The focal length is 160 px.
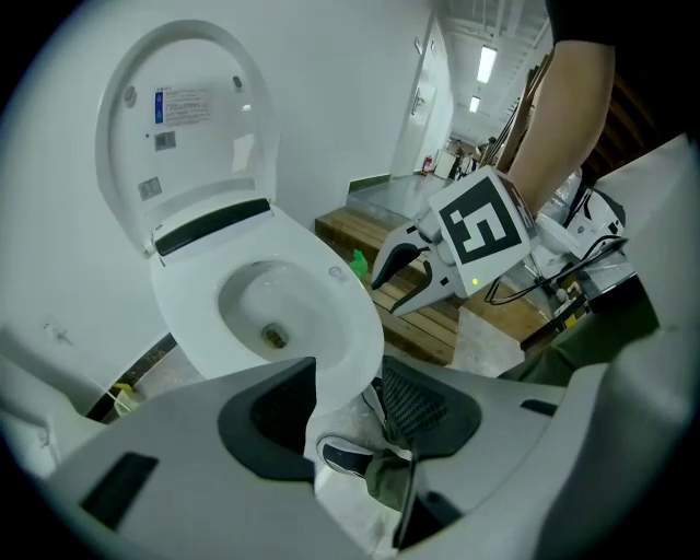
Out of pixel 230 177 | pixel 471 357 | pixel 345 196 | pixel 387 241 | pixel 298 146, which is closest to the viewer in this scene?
pixel 387 241

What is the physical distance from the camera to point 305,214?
0.937 m

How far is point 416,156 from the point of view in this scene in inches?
82.95

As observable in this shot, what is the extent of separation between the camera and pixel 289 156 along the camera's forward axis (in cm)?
62.4

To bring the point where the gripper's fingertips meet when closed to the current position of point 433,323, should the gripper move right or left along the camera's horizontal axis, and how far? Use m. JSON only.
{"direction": "right", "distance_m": 0.410}

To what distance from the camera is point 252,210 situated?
38.8cm

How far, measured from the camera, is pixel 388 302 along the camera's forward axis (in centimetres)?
80.2

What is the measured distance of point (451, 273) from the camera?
0.532ft

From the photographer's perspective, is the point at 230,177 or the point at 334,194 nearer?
the point at 230,177

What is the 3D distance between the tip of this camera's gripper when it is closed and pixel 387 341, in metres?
0.725

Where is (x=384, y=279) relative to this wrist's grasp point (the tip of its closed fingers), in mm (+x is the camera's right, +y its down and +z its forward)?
(45, -52, 134)

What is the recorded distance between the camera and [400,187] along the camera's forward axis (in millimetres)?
1620

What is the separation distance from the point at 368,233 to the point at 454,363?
88.9 centimetres

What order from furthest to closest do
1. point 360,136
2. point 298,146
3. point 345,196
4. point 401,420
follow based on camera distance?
point 345,196 > point 360,136 > point 298,146 > point 401,420

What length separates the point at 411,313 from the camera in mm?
776

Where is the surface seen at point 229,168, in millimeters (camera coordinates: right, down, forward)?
(-325, -298, 345)

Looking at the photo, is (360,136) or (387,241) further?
(360,136)

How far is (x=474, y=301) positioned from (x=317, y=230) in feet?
3.766

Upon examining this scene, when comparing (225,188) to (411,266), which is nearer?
(225,188)

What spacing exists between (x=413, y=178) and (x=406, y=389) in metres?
2.821

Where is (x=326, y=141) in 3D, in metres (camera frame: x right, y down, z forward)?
(-0.120, -0.732, 0.736)

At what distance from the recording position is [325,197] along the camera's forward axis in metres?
1.001

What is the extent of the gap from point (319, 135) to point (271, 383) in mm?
991

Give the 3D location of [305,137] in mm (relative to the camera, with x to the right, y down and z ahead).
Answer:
(-201, -659, 623)

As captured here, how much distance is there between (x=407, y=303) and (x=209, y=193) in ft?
1.729

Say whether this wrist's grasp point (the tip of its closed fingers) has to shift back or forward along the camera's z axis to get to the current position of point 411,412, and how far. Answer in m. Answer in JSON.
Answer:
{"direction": "back", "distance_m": 0.045}

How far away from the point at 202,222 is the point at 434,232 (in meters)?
0.453
